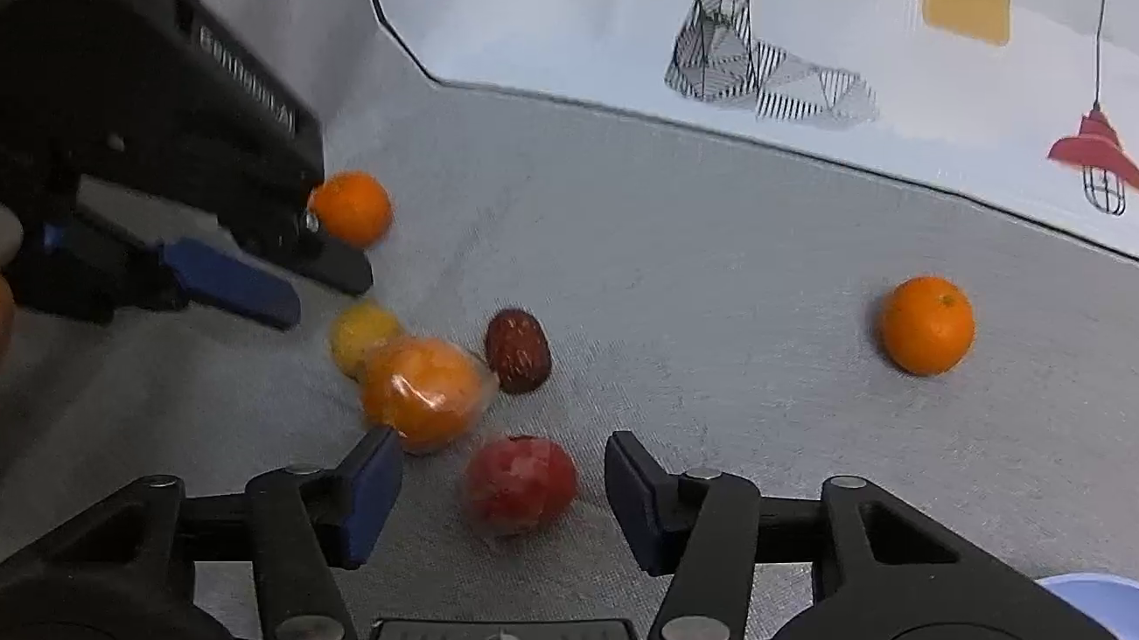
**If the image were flipped top to bottom before planning, on which side, right or left, would the orange fruit @ <930, 324> appear?**
right

**Would the small yellow fruit @ <361, 329> be on the right or left hand side of a person facing the camera head-on?**
right

**Zoomed in at the bottom of this image and scrolling up, which of the red fruit @ <517, 483> or the small yellow fruit @ <361, 329> comes into view first?**
the red fruit

**Which side of the small yellow fruit @ <361, 329>, right or left in the camera view, faces away from the orange fruit @ <930, 324>?**
left

**In pixel coordinates with the origin at the top-left and y increasing downward, which has the larger y value: the red fruit @ <517, 483> or the orange fruit @ <930, 324>?**
the red fruit

